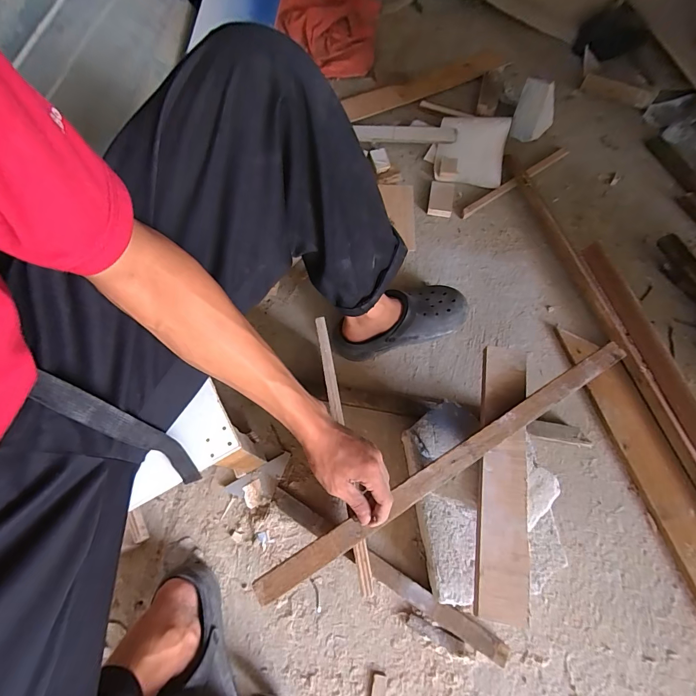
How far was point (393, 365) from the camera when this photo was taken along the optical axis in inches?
28.98

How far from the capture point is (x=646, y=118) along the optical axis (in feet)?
3.503

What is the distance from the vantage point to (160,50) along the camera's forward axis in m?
0.994

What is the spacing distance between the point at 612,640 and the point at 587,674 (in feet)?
0.205

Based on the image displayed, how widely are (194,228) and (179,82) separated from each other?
11.8 cm

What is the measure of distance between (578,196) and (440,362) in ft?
2.011

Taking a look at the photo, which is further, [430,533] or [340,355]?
[340,355]

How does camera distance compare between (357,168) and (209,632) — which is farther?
(209,632)

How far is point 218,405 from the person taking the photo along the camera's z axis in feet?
1.602

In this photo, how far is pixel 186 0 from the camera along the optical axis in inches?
41.73

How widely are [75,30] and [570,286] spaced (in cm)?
128.1

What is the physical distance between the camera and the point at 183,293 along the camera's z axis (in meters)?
0.319

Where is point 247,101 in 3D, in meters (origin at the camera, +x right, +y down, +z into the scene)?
(-0.083, -0.205, 0.302)

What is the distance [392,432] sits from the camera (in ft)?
2.247

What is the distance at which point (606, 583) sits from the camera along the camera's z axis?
57.9cm

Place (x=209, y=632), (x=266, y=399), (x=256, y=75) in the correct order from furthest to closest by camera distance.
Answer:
(x=209, y=632) > (x=266, y=399) > (x=256, y=75)

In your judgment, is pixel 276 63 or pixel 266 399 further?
pixel 266 399

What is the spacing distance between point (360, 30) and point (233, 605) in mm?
1570

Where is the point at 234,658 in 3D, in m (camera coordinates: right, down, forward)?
(-0.171, 0.469, 0.549)

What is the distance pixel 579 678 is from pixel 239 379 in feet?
2.156

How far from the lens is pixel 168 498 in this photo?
0.643 meters

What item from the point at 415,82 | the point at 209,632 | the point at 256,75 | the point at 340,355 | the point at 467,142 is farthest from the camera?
the point at 415,82

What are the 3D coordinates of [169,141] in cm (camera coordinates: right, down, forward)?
(-15.6, -18.1, 31.8)
